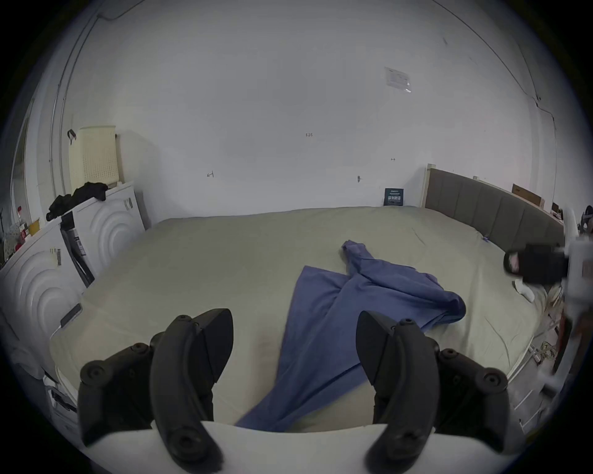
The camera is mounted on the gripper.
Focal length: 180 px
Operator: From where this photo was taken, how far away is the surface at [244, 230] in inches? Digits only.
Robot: 32.0
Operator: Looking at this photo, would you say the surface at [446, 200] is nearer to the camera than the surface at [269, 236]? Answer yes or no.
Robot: no
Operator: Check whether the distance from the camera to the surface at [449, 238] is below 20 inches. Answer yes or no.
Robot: no
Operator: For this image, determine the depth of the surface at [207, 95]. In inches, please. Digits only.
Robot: 29.7
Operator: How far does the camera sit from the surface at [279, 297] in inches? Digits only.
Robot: 17.0
